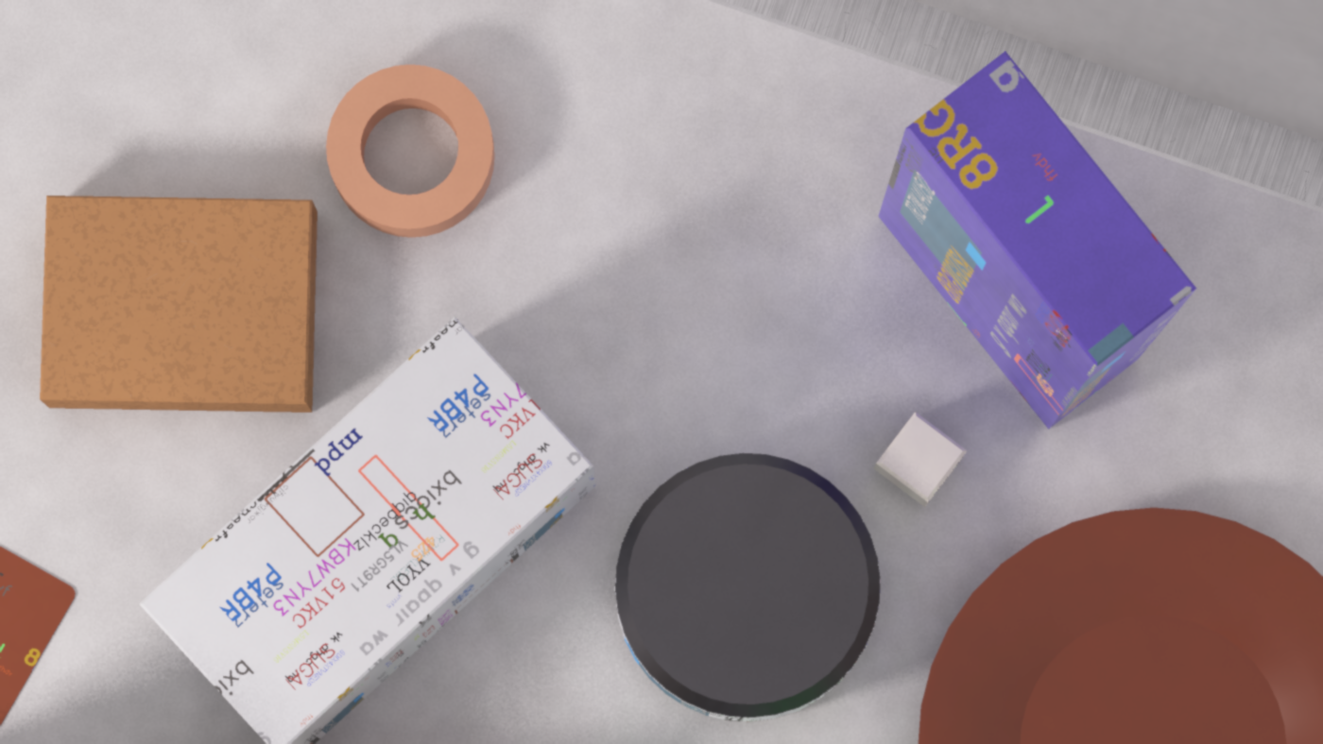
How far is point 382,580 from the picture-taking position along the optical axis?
4.855 ft

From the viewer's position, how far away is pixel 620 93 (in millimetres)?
1567

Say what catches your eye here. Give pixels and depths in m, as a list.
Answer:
- box (371, 540): 1.481 m

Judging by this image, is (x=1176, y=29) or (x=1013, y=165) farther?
(x=1176, y=29)

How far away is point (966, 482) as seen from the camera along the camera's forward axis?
1.55m

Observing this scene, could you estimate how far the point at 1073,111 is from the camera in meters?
2.48

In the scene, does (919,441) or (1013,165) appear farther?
(919,441)

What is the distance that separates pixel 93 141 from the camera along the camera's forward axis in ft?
5.13

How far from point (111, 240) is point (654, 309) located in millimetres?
179

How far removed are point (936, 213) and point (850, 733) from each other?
191 millimetres

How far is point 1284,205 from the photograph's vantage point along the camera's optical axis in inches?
61.54

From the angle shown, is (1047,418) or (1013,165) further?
(1047,418)

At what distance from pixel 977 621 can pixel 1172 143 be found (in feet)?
3.23

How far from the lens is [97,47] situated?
61.76 inches

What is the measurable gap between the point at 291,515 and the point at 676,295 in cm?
15.9

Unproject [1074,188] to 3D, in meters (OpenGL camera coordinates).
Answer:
(0.121, 0.054, -1.391)

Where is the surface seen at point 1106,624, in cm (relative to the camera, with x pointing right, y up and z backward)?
(14.5, -8.2, -154.2)

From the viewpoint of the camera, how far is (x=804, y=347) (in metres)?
1.56
